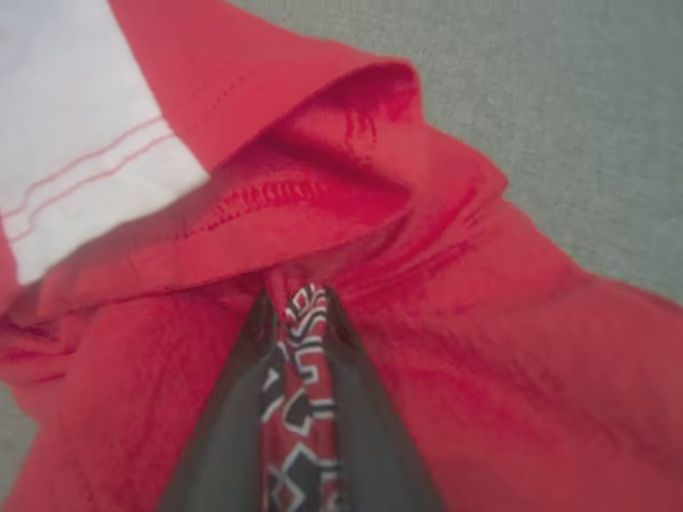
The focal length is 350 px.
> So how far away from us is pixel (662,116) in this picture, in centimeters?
16
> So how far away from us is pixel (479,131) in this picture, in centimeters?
14
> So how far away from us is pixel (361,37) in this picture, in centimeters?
16
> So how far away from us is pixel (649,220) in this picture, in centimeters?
14
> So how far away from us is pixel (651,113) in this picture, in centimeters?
16
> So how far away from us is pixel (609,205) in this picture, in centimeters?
14
